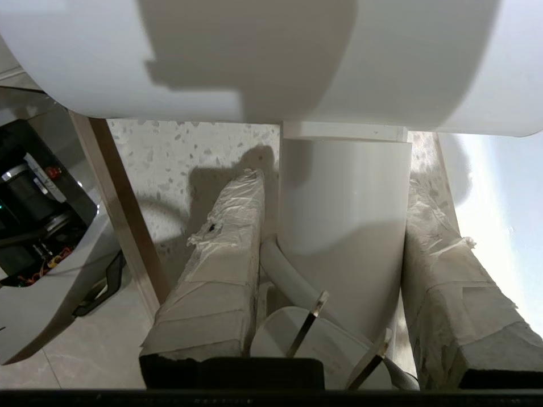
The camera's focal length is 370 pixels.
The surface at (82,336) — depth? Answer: about 46.4 inches
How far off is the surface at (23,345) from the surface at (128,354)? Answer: about 12.4 inches
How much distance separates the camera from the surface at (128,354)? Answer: about 46.3 inches
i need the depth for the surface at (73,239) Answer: about 35.9 inches
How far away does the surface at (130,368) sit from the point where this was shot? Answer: about 46.6 inches
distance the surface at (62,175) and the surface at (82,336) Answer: about 23.7 inches
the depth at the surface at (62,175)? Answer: about 32.7 inches
